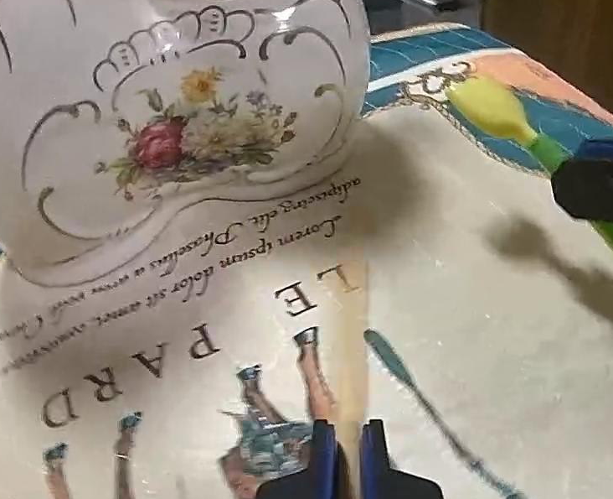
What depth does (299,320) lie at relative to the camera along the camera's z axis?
0.159 metres

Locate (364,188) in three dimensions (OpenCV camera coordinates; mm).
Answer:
(23, -25, 204)

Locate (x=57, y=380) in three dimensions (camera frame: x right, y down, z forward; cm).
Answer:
(-8.3, 4.0, 15.2)

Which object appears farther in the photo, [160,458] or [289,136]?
[289,136]

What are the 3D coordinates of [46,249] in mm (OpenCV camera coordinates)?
(-92, -2, 166)

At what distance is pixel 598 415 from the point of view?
123 mm

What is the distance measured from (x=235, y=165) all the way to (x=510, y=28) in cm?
57.5

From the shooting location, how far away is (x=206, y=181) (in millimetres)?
193

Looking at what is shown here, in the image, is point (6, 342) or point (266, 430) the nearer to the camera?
point (266, 430)

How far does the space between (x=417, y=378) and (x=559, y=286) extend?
2.43 inches

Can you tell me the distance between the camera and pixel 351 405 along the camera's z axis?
136 millimetres

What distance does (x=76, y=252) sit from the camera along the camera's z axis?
0.173m

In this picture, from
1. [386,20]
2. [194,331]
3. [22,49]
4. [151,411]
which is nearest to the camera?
[22,49]

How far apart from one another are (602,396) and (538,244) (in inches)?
2.50

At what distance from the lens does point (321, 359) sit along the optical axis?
0.149 meters

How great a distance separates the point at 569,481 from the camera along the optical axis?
11.1 centimetres

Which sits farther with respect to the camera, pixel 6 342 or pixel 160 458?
pixel 6 342

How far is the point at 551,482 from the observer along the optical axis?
0.112m

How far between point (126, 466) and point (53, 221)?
8.1 cm

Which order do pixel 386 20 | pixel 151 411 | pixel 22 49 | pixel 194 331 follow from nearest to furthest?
pixel 22 49 → pixel 151 411 → pixel 194 331 → pixel 386 20

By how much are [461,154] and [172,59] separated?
0.416ft

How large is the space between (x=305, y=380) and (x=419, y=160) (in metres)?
0.114

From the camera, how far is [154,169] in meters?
0.171
